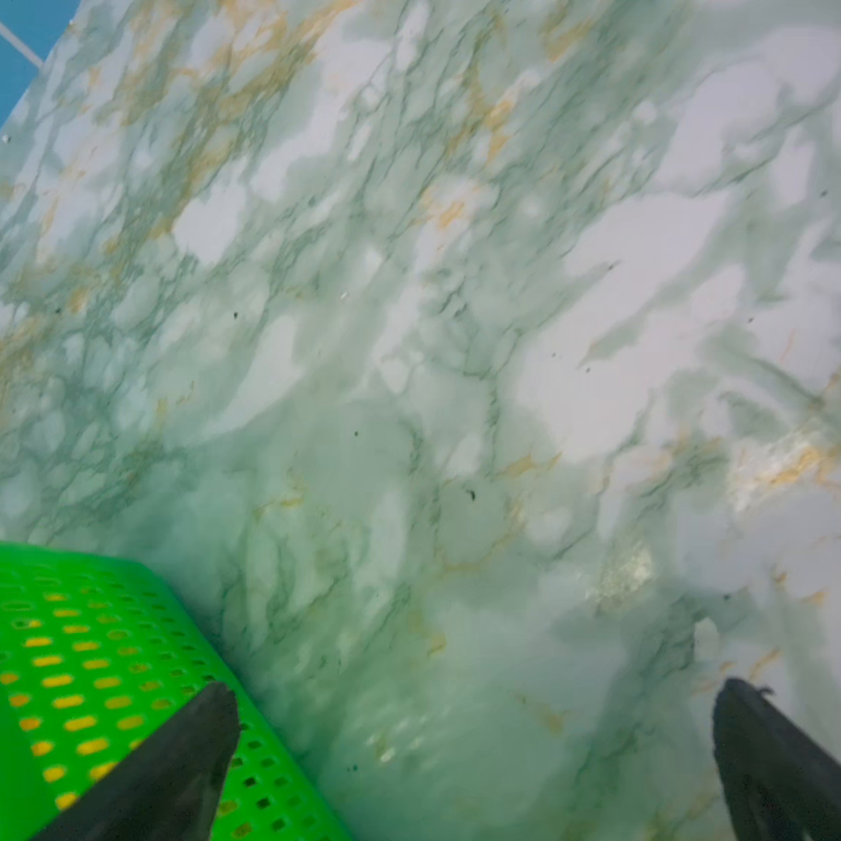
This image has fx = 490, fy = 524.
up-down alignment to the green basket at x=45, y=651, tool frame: 4.1 cm down
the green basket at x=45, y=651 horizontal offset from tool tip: 13.2 cm left
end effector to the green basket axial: 4.7 cm
